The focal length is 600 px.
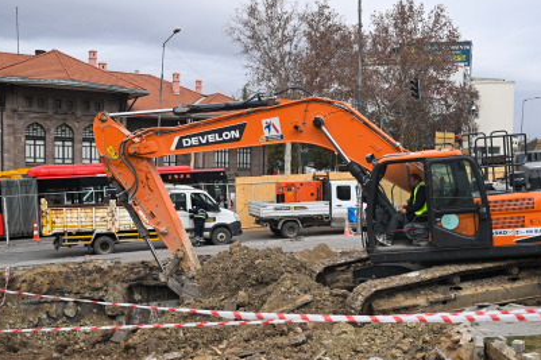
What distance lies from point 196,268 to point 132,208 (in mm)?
1735

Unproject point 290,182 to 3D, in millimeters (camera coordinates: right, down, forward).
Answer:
(955, 141, 28074)

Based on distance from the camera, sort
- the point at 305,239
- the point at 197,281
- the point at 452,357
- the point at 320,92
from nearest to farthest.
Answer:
1. the point at 452,357
2. the point at 197,281
3. the point at 305,239
4. the point at 320,92

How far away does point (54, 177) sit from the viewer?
28167 mm

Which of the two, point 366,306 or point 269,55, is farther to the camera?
point 269,55

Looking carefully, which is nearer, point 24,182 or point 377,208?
point 377,208

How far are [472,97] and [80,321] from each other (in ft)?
140

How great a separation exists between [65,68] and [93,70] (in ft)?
8.72

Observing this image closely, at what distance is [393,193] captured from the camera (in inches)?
477

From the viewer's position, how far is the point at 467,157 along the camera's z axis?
9.65 meters

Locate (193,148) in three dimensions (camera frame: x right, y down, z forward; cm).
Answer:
(-141, -56, 1102)

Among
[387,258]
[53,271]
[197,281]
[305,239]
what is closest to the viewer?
[387,258]

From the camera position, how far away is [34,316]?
12060 millimetres

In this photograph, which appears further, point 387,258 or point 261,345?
point 387,258

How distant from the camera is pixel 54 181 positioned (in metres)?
28.2

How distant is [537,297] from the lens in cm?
1022

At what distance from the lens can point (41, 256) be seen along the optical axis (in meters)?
20.7

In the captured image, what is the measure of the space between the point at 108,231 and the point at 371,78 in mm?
24432

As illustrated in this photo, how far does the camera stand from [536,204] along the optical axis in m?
9.76

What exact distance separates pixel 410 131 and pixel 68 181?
2779 centimetres

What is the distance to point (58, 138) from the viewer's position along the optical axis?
46755 millimetres

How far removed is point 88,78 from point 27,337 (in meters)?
39.1

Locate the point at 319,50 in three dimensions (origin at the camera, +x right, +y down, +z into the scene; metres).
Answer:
(3.27, -8.66, 40.51)
